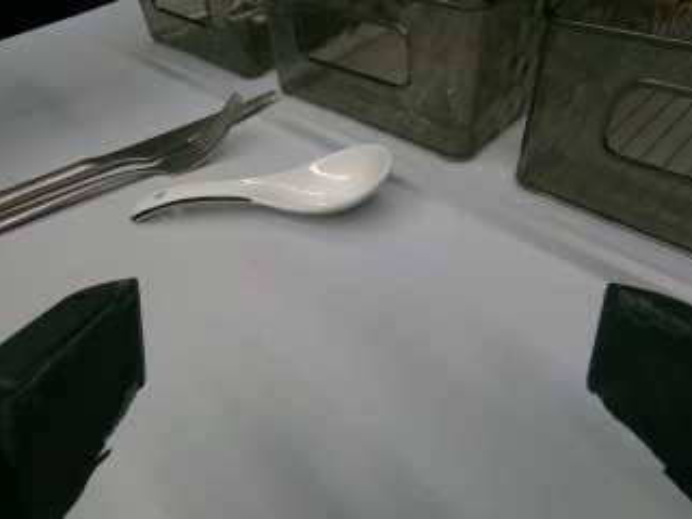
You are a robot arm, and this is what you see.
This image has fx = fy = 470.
Q: State how much farther from the camera the white spoon at pixel [293, 187] is than the surface at [381, 379].
A: 0.063 meters
Q: Need the farther of the surface at [111, 85] and the surface at [48, 184] from the camera.
A: the surface at [111, 85]
Q: If you stretched a string from the surface at [381, 379] straight to the white spoon at pixel [293, 187], how long would it be?
A: 0.106 meters
Q: For this image, determine the depth of the knife at pixel [63, 171].
A: 0.260 meters
Q: Let me know the depth of the surface at [647, 401].
A: 0.079 meters
Q: Pick the farther one: the surface at [386, 483] or the surface at [70, 347].
A: the surface at [386, 483]
